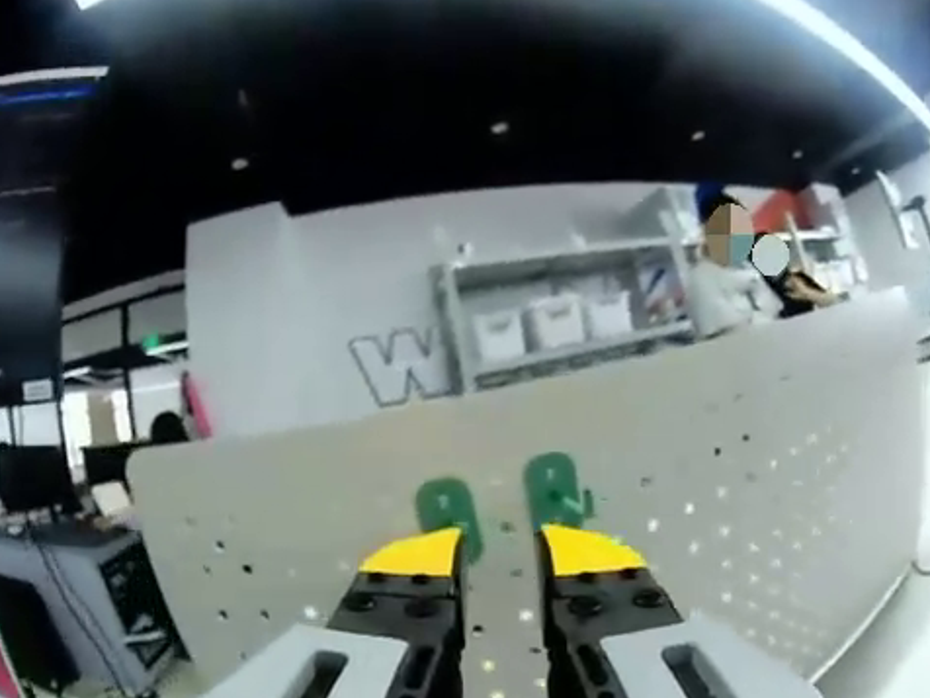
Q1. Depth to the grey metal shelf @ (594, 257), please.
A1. 2548 mm or so.

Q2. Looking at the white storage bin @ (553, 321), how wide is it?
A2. That'd be about 297 mm.

